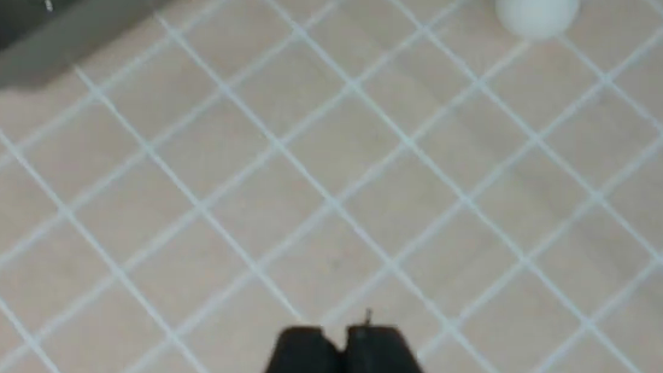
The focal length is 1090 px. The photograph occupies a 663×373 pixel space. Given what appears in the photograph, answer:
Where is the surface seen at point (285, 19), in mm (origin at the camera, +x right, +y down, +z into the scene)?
(-23, -82, 534)

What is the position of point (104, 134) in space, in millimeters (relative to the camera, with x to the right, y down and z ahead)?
(-108, -25, 513)

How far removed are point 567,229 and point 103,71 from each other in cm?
23.2

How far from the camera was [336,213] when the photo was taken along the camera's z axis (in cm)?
50.4

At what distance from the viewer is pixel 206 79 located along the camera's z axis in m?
0.523

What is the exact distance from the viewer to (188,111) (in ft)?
1.699

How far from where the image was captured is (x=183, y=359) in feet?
1.579

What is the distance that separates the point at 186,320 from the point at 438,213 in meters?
0.125

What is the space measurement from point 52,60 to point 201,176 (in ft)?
0.338

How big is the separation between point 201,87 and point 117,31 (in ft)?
0.161

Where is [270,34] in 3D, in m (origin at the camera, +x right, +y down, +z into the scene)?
(-0.030, -0.075, 0.532)

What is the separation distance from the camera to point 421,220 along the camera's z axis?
0.504 meters

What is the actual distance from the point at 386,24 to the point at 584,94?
0.333 ft

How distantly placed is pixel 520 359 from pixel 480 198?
7.5 cm

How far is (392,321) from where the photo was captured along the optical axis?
489 millimetres

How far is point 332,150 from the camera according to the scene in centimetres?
51.4

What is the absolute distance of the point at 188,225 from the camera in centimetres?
50.0

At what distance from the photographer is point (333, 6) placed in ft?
1.763
